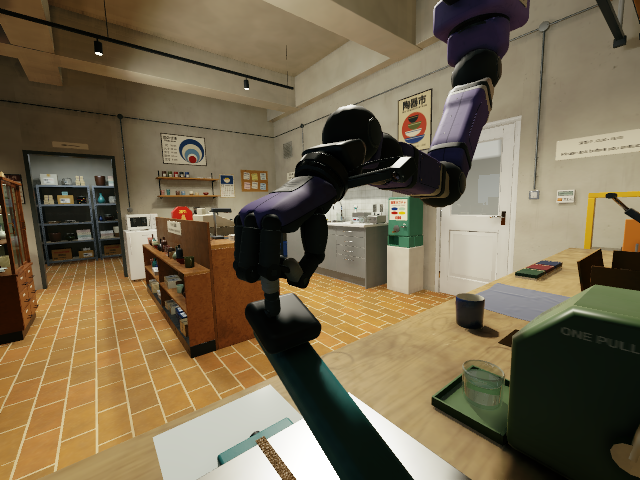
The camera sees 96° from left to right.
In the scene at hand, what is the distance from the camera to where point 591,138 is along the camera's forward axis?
251.7cm

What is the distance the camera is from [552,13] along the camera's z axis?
2645 mm

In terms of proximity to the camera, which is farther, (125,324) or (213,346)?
(125,324)

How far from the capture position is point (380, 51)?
144.70 inches

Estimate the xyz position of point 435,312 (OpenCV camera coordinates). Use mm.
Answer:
(362, 227, 900)

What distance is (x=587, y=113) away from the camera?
252.5 cm

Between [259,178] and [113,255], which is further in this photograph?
[113,255]

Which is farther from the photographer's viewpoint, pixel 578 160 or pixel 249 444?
pixel 578 160

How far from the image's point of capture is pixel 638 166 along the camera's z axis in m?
2.32

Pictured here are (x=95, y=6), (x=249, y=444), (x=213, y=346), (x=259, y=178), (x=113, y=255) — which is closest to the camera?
(x=249, y=444)

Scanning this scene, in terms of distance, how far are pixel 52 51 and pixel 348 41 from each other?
12.759 feet

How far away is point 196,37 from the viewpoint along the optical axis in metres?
4.23

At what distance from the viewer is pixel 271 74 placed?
5.33 metres

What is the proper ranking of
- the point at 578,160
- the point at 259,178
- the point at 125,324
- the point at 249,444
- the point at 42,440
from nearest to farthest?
the point at 249,444 < the point at 42,440 < the point at 578,160 < the point at 125,324 < the point at 259,178

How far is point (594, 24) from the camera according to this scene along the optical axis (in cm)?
243.9

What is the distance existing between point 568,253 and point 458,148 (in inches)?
69.11

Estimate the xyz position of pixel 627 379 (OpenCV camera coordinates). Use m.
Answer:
(0.321, 0.146, 0.300)

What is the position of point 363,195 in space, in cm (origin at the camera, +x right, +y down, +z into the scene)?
(71.2, -72.8, 469.9)

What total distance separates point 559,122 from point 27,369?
196.21 inches

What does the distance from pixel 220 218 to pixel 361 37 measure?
2653mm

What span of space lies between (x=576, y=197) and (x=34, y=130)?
698.7 centimetres

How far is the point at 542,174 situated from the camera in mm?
2818

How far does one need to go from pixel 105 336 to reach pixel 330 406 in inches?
132.82
